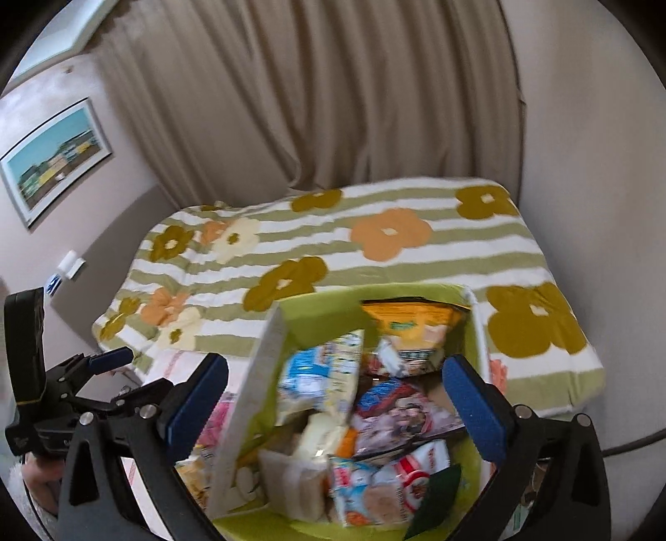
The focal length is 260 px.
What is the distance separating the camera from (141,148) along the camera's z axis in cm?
116.2

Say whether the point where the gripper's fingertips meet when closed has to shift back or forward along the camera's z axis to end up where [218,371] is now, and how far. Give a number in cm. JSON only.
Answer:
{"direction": "back", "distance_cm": 3.2}

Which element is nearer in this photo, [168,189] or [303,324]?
[303,324]

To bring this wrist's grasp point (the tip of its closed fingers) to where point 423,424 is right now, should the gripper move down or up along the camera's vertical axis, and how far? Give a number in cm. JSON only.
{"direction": "down", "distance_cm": 9.5}

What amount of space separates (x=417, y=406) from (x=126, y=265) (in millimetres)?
1611

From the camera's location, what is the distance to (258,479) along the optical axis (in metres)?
0.235

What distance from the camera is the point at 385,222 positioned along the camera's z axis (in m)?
0.916

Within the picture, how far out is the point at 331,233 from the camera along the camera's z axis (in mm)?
975

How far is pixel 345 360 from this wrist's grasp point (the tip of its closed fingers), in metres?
0.158

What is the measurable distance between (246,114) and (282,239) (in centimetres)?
74.8

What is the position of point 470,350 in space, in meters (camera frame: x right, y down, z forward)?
(0.151, 0.074, 0.248)

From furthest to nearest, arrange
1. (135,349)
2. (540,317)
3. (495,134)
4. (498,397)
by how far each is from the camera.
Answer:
(495,134) → (135,349) → (540,317) → (498,397)

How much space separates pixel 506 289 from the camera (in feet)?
1.781

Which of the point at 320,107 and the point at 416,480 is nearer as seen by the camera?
the point at 416,480

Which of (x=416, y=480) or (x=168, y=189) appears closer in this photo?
(x=416, y=480)

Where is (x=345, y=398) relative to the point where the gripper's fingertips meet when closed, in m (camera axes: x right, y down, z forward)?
(0.011, 0.083, 0.117)

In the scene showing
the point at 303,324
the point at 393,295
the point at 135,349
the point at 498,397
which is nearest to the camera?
the point at 498,397

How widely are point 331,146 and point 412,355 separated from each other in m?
1.153

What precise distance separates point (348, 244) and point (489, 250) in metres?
0.481

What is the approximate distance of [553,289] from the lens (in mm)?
478

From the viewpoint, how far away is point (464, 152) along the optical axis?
102.2 cm

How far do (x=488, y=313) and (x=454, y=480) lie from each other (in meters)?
0.425

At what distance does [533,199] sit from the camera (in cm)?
83.7

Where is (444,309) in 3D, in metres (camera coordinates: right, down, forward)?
(0.120, 0.029, 0.260)

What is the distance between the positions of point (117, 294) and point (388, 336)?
58.01 inches

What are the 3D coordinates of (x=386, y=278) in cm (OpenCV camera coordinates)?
(15.2, -1.5, 74.3)

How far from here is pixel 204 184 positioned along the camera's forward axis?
151.6 centimetres
